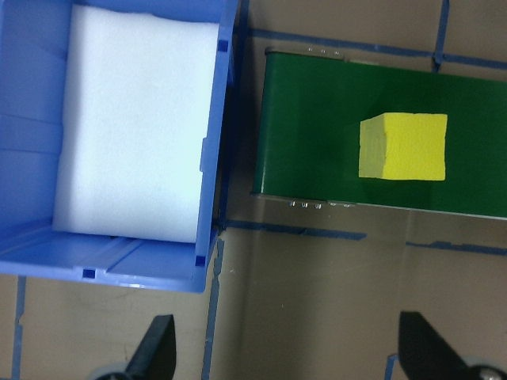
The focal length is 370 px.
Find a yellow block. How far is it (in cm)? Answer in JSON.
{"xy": [403, 148], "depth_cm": 32.1}
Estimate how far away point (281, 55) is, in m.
0.377
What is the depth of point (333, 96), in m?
0.383
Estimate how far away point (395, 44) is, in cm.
45.0
